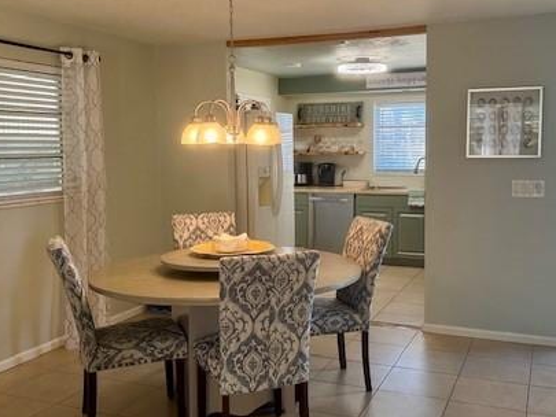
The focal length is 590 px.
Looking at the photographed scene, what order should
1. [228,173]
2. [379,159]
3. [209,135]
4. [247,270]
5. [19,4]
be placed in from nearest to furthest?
[247,270] → [209,135] → [19,4] → [228,173] → [379,159]

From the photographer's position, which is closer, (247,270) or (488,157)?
(247,270)

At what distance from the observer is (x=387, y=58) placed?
19.7 ft

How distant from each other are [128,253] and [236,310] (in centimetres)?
270

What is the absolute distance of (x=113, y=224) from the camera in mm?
4807

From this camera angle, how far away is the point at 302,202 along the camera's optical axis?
287 inches

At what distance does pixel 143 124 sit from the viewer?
511cm

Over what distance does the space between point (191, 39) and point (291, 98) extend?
303 centimetres

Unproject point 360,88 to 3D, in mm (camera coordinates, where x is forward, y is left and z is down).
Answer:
(7284, -1026, -1496)

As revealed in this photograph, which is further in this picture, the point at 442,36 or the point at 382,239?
the point at 442,36

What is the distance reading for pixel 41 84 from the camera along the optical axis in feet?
13.3

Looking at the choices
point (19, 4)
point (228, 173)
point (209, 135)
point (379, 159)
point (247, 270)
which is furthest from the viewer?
point (379, 159)

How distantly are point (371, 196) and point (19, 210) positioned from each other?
4.08m

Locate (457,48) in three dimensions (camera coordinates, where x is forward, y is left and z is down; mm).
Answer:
(4208, -1301, -1157)

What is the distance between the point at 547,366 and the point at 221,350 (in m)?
2.33

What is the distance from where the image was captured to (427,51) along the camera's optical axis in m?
4.28

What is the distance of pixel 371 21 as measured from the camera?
13.7ft

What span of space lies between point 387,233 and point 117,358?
1.60 meters

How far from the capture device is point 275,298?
2561 mm

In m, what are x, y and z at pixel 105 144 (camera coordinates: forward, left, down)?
(4.65, 1.35, -0.50)

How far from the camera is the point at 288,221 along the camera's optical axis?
19.1 ft

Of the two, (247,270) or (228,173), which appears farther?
(228,173)

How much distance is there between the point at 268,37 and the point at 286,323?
2.91m
